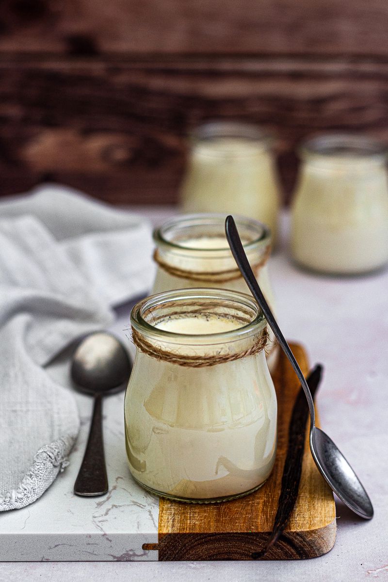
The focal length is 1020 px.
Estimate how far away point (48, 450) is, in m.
0.48
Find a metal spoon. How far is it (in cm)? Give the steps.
Location: (318, 437)
Edge pixels: (225, 220), (364, 518)
Span in the image = sqrt((364 - 225)**2 + (518 - 220)**2) = 329 px
True span ~ 14.9 cm
Depth = focal length * true span / span in the image = 1020 * 14.9 / 329 = 46.2 cm
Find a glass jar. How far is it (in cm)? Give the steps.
Location: (199, 396)
Edge pixels: (196, 288), (203, 501)
Span in the image = sqrt((203 - 196)**2 + (501 - 288)**2) = 213 px
True span ~ 9.3 cm
Depth = focal length * true span / span in the image = 1020 * 9.3 / 213 = 44.5 cm
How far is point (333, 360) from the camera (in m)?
0.60
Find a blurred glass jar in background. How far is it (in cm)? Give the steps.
Location: (212, 259)
Edge pixels: (155, 229), (273, 295)
Span in the image = sqrt((273 - 155)**2 + (295 - 229)**2) = 135 px
True span ~ 7.3 cm
Depth = focal length * true span / span in the image = 1020 * 7.3 / 135 = 55.2 cm
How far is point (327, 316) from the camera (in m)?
0.67
